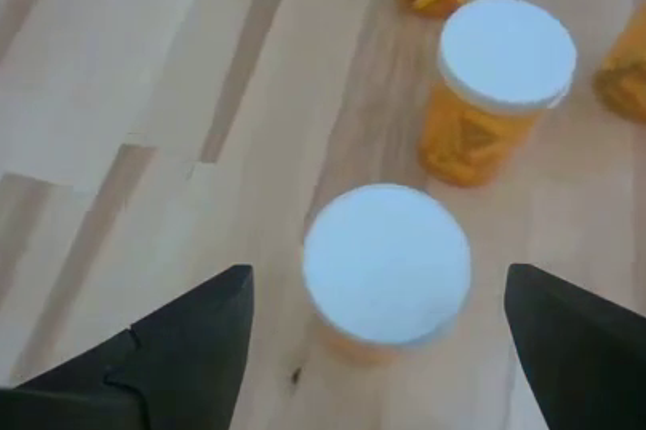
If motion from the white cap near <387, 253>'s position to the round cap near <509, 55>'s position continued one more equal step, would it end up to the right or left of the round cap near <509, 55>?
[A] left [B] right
B
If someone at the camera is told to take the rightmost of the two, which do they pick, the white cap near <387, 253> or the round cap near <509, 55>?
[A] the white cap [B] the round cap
B
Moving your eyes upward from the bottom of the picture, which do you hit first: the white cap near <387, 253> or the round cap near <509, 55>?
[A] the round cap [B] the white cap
B
